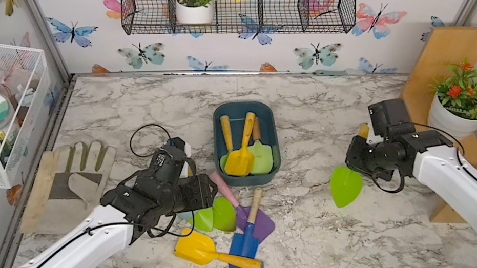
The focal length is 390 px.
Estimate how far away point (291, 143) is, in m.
1.072
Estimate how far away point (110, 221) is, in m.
0.546
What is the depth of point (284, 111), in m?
1.153
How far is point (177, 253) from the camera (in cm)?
86.4
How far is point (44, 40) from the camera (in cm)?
111.9
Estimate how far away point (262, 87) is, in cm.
121.2
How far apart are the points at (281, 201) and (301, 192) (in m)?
0.055
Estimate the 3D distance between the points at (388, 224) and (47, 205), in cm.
82.9
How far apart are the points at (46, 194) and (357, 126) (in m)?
0.855
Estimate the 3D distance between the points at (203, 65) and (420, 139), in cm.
77.7
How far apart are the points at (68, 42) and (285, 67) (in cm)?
68.0
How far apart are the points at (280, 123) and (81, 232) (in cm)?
70.3
